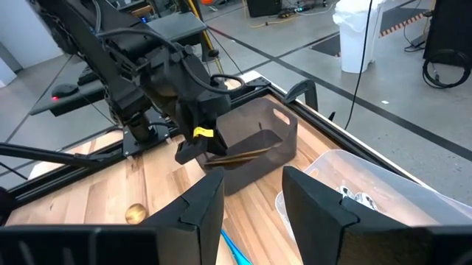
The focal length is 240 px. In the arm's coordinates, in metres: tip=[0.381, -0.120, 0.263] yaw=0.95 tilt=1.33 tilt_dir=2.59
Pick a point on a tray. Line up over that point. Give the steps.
Tray: at (284, 121)
Where the gripper would land: below the picture
Error right in the picture ≈ 0.041 m
Error up in the picture ≈ 0.352 m
Picture right, in the arm's axes = (cos(yaw), sin(yaw)) = (cos(0.95), sin(0.95)) = (0.582, 0.813)
Picture up, in the arm's axes = (-sin(yaw), cos(yaw)) = (-0.813, 0.582)
Move = error right · picture right + error up · picture up = 0.041 · (0.582, 0.813) + 0.352 · (-0.813, 0.582) = (-0.262, 0.238) m
Goal = tip + move = (0.381, -0.120) + (-0.262, 0.238) = (0.119, 0.118) m
Distance to move = √((-0.262)² + 0.238²) = 0.354 m
Lined up before moving (within 0.02 m)? 0.354 ≥ 0.02, so no
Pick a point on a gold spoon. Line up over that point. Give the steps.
Gold spoon: at (243, 157)
Where the gripper would land: below the picture
Error right in the picture ≈ -0.054 m
Error up in the picture ≈ 0.294 m
Picture right, in the arm's axes = (cos(yaw), sin(yaw)) = (cos(0.95), sin(0.95)) = (0.582, 0.813)
Picture up, in the arm's axes = (-sin(yaw), cos(yaw)) = (-0.813, 0.582)
Move = error right · picture right + error up · picture up = -0.054 · (0.582, 0.813) + 0.294 · (-0.813, 0.582) = (-0.270, 0.127) m
Goal = tip + move = (0.381, -0.120) + (-0.270, 0.127) = (0.111, 0.007) m
Distance to move = √((-0.270)² + 0.127²) = 0.298 m
Lined up before moving (within 0.02 m)? 0.298 ≥ 0.02, so no
